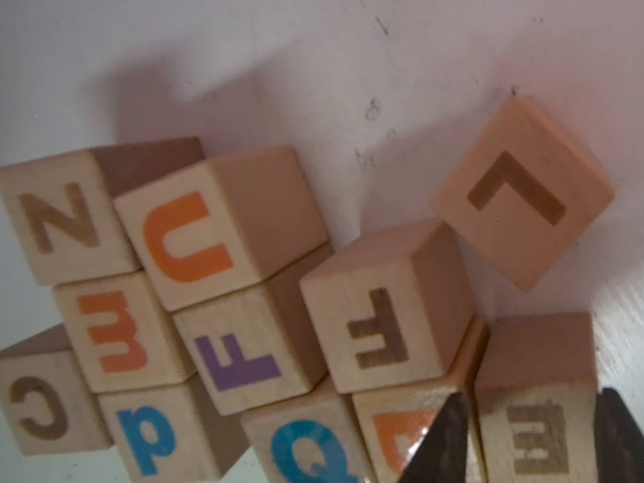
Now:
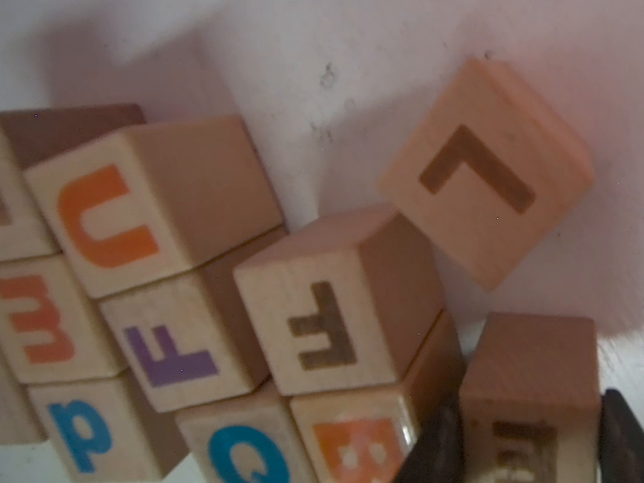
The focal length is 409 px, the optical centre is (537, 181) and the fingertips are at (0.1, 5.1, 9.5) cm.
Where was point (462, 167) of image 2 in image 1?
[504, 186]
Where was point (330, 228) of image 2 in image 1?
[378, 243]
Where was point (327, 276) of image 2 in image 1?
[384, 283]
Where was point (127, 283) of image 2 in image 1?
[201, 296]
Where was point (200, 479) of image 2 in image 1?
[261, 475]
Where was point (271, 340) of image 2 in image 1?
[331, 343]
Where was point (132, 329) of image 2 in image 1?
[202, 338]
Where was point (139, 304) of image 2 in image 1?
[210, 315]
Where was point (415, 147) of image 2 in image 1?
[464, 170]
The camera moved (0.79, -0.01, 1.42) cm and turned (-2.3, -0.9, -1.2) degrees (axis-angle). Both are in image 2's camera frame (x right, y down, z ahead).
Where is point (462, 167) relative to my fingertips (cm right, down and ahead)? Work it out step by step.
Same point in image 1: (504, 186)
Lens distortion: small
With the camera's turn undone = (504, 186) rotated by (2.3, 0.9, 1.2) degrees = (511, 169)
Shift in x = 511 − 462 = 49 px
Pixels from centre = 511 − 537 = -26 px
Depth = (focal length × move right − pixels from centre × move ahead) ÷ shift = (409 × 0.79 − (-26) × 1.42) ÷ 49 = (323.11 − (-36.92)) ÷ 49 = 360.03 ÷ 49 = 7.3 cm
Right of the camera = (x − centre x) × depth ÷ focal length = (462 − 537) × 7.3 ÷ 409 = -1.3 cm
Down from the camera = (y − centre y) × depth ÷ focal length = (167 − 181) × 7.3 ÷ 409 = -0.2 cm
From the fingertips = (right, down, depth) − fingertips = (-1.3, -0.2, 7.3) − (0.1, 5.1, 9.5) = (-1.4, -5.3, -2.2) cm
Between the fingers? no
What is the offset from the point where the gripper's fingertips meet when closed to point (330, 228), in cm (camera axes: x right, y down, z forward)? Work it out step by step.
Same point in image 1: (378, 243)
Lens distortion: small
With the camera's turn undone = (378, 243) rotated by (2.3, 0.9, 1.2) degrees = (385, 223)
Shift in x = 385 − 330 = 55 px
Pixels from centre = 385 − 537 = -152 px
Depth = (focal length × move right − pixels from centre × move ahead) ÷ shift = (409 × 0.79 − (-152) × 1.42) ÷ 55 = (323.11 − (-215.84)) ÷ 55 = 538.95 ÷ 55 = 9.8 cm
Right of the camera = (x − centre x) × depth ÷ focal length = (330 − 537) × 9.8 ÷ 409 = -5.0 cm
Down from the camera = (y − centre y) × depth ÷ focal length = (228 − 181) × 9.8 ÷ 409 = 1.1 cm
From the fingertips = (right, down, depth) − fingertips = (-5.0, 1.1, 9.8) − (0.1, 5.1, 9.5) = (-5.1, -4.0, 0.3) cm
Between the fingers? no
